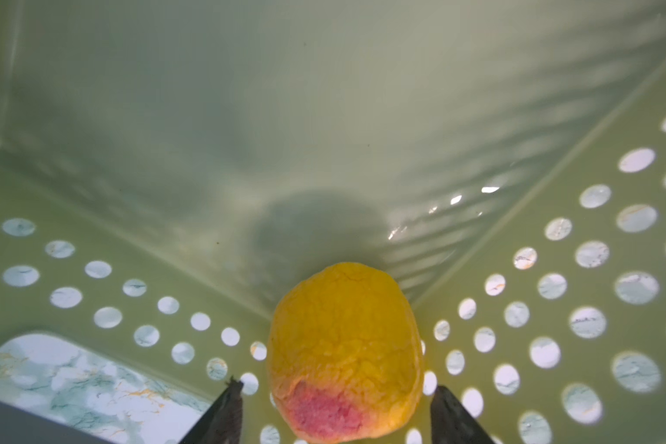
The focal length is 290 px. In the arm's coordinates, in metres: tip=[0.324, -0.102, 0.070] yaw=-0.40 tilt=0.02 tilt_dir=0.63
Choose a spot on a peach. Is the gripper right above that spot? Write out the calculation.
Peach: pixel (344, 352)
Spot straight below the gripper: (330, 369)
Offset right in the picture ≈ 0.005 m
Offset up in the picture ≈ 0.004 m
Picture right, in the arm's axes = (cos(yaw), sin(yaw)) = (cos(-0.40), sin(-0.40)) = (0.921, -0.389)
Picture up, in the arm's axes = (-sin(yaw), cos(yaw)) = (0.389, 0.921)
Move = offset right × picture right + offset up × picture up = 0.005 × (0.921, -0.389) + 0.004 × (0.389, 0.921) = (0.006, 0.002) m
Target = tip + move = (0.324, -0.102) + (0.006, 0.002) = (0.330, -0.100) m
Length of the move = √(0.006² + 0.002²) = 0.006 m
Lined up (within 0.02 m)? 0.006 < 0.02, so yes
